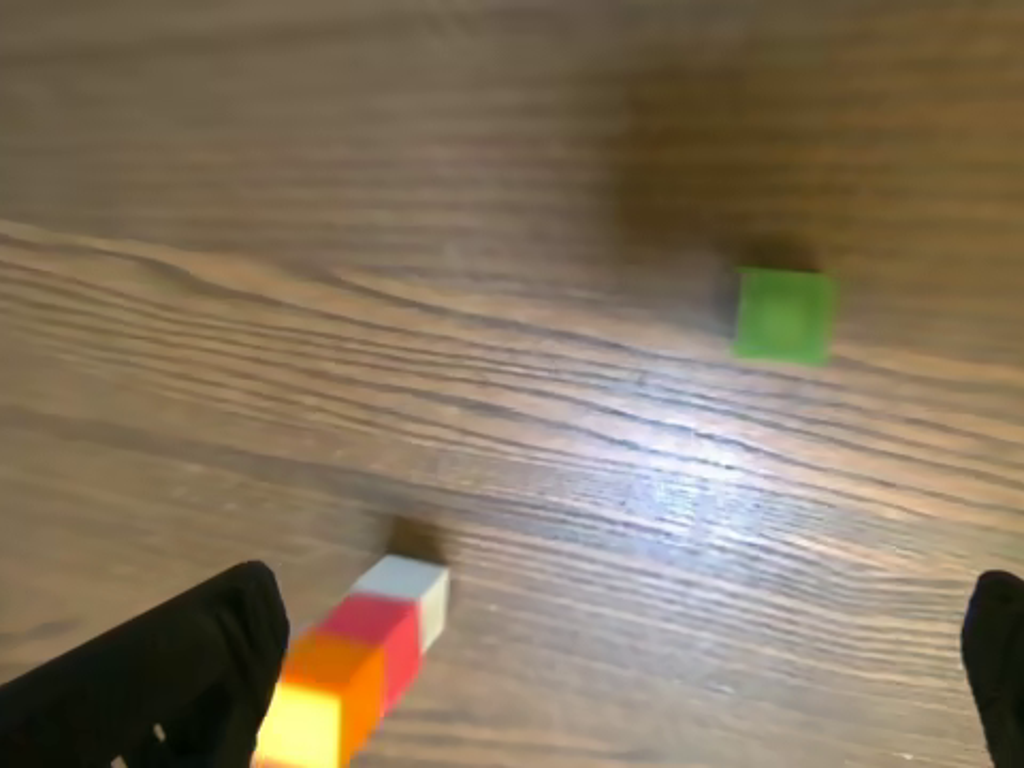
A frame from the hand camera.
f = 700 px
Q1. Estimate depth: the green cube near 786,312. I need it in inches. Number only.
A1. 8.2

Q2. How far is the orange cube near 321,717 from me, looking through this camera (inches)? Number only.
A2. 7.5

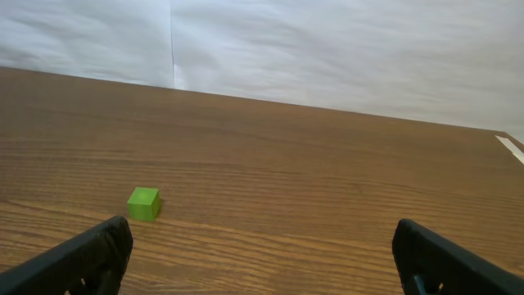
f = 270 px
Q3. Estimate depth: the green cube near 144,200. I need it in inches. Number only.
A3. 11.9

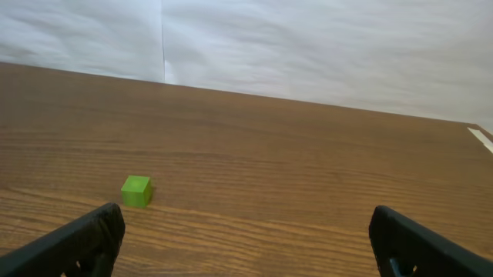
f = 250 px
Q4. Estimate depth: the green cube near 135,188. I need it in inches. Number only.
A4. 11.9

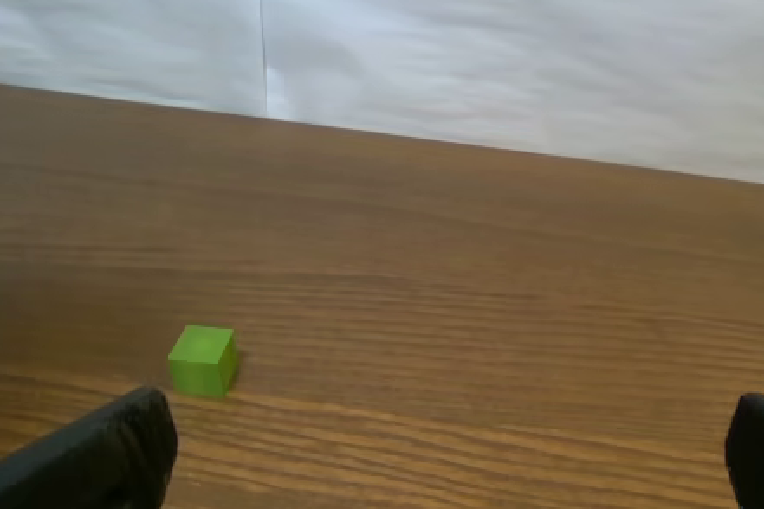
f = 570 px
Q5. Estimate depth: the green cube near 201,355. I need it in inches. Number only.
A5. 11.9

